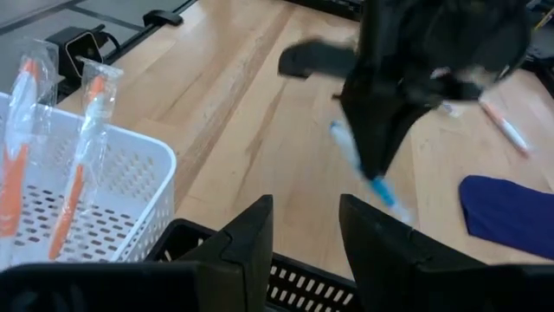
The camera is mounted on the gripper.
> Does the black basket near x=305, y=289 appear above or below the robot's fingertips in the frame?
Below.
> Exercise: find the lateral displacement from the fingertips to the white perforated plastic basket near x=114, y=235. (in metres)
left by 0.144
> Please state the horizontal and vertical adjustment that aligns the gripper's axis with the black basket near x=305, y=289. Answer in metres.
right by 0.008, down by 0.101
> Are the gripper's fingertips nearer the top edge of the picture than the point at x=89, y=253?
Yes.
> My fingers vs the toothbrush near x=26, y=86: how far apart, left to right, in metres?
left by 0.177
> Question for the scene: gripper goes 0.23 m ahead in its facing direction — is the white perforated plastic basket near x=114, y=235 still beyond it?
No.
